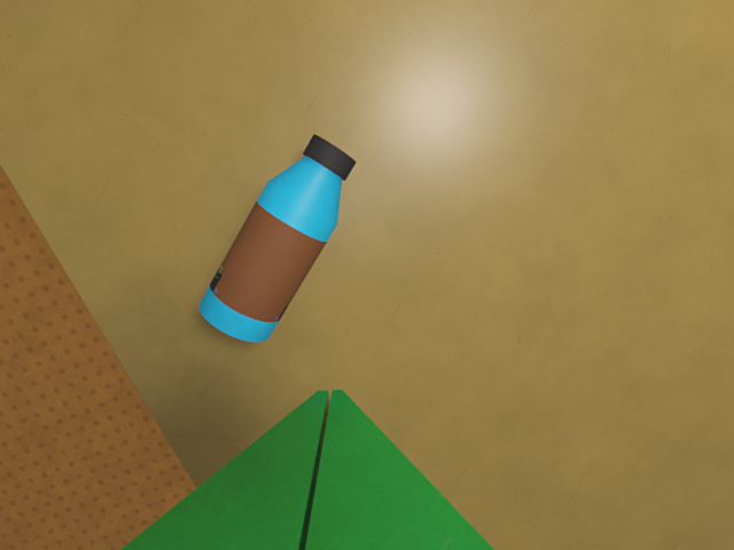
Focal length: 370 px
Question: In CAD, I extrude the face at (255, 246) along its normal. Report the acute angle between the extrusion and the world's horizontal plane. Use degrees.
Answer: 68

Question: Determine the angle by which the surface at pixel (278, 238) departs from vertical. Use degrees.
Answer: 90

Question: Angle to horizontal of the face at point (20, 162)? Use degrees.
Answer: 0

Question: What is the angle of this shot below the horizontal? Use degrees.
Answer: 78

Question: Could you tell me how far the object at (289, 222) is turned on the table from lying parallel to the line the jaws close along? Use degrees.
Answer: 57

